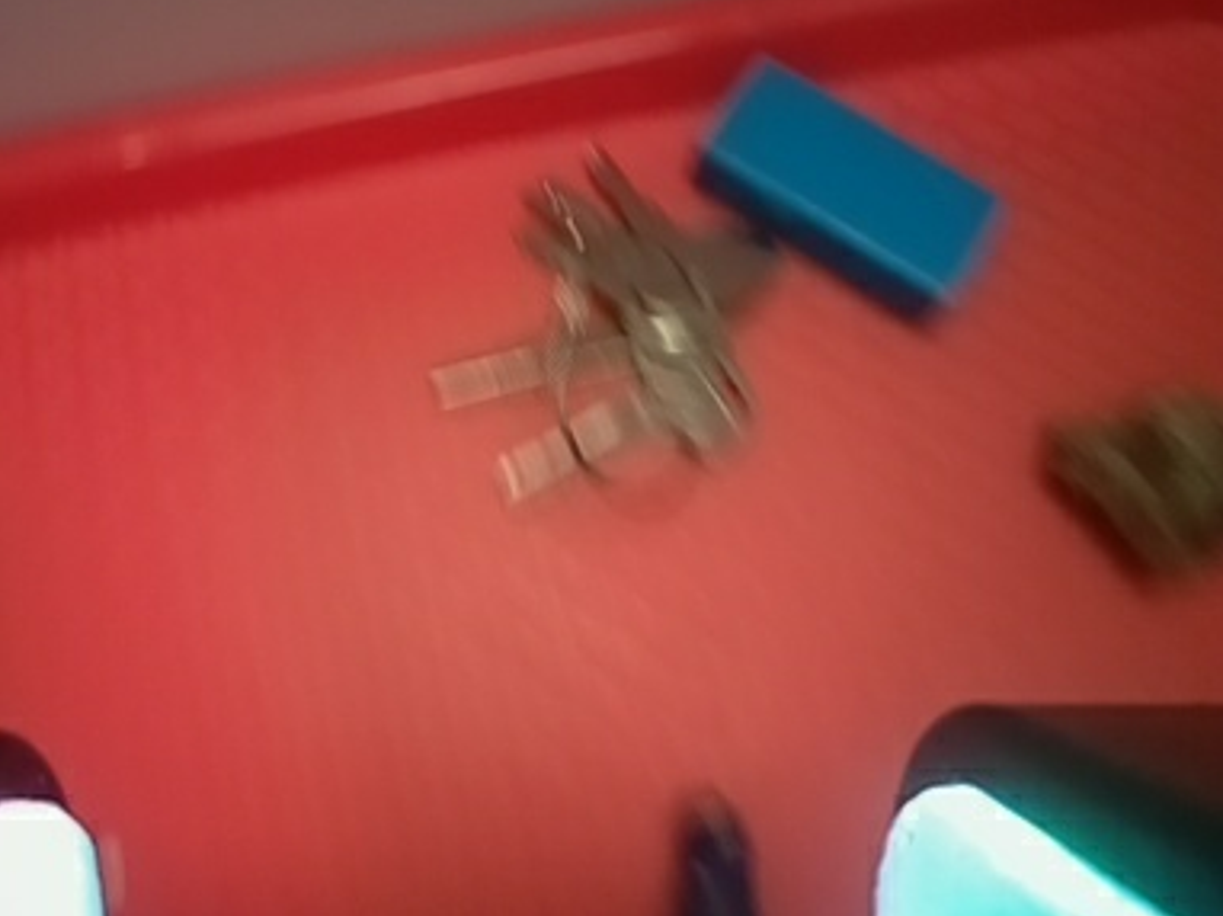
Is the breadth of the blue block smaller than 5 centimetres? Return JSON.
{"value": true}
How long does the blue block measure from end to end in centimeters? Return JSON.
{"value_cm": 6.4}
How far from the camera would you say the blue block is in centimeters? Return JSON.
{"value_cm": 23.2}
